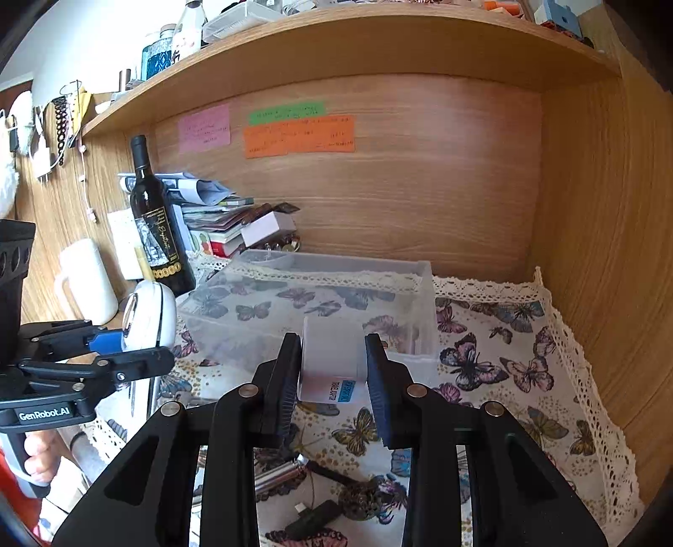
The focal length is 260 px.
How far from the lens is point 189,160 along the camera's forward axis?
46.2 centimetres

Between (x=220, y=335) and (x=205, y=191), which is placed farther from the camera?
(x=205, y=191)

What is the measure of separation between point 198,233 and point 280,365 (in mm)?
387

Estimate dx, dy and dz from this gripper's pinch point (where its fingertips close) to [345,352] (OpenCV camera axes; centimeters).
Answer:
(0.6, -0.4, -1.9)

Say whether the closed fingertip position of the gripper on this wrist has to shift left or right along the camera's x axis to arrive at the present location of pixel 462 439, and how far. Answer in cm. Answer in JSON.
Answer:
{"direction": "right", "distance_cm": 3.8}

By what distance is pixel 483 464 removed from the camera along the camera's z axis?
0.05 metres

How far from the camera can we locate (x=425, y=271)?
0.937 feet

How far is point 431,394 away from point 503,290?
0.34 metres

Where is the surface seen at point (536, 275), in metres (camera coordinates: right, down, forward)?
(0.302, -0.005, 0.293)

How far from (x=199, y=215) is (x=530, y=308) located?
53.7 cm

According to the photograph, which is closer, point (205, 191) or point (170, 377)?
point (170, 377)

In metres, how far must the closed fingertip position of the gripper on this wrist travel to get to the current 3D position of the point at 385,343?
0.17

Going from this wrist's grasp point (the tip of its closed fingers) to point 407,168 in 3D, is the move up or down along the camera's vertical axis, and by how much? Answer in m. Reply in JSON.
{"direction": "up", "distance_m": 0.210}

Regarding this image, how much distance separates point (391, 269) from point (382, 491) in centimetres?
25.0

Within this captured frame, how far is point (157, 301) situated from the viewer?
13.1 cm

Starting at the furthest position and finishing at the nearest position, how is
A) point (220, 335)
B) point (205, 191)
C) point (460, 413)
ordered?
point (205, 191), point (220, 335), point (460, 413)

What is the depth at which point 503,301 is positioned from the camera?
1.045ft

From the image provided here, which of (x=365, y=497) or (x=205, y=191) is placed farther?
(x=205, y=191)

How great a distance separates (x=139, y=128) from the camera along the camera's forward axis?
1.269ft

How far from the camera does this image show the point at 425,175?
1.204ft

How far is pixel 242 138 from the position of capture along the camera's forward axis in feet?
1.36

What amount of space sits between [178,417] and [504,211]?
1.527 ft

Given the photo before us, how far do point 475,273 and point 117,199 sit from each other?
0.72m

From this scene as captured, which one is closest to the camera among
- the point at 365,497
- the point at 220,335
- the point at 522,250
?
the point at 365,497

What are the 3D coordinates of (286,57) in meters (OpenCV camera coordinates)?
(-0.053, -0.271, 0.228)

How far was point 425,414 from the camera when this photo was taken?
0.07 metres

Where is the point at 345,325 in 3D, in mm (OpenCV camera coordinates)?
(8, 22, 121)
